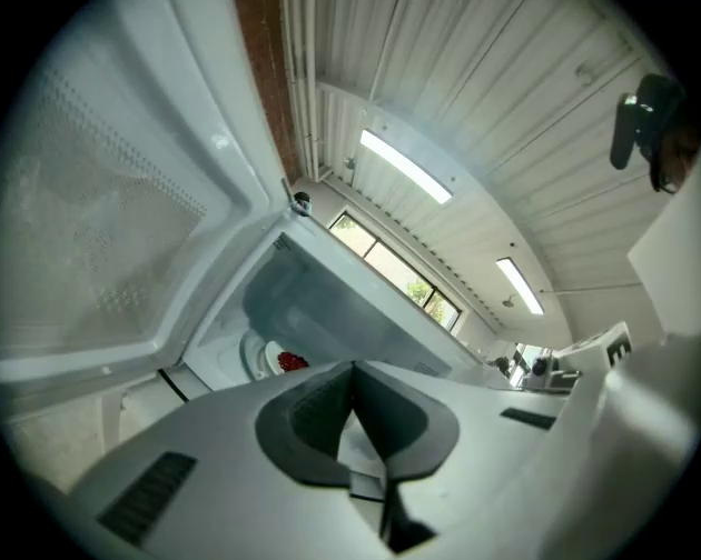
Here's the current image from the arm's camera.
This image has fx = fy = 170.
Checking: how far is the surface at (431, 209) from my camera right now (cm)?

It's 213 centimeters away.

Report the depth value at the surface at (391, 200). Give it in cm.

Somewhere near 250 centimeters.

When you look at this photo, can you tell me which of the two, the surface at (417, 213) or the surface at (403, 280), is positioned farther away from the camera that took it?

The surface at (403, 280) is the more distant one.

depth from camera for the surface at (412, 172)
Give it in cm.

I'd estimate 142 centimeters.

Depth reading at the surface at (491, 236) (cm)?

I'd estimate 174 centimeters.

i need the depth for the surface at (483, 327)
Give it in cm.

That's 310 centimeters.

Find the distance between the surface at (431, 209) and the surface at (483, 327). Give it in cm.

Just about 292 centimeters.

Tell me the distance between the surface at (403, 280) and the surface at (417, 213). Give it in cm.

Roughly 129 centimeters in a straight line.

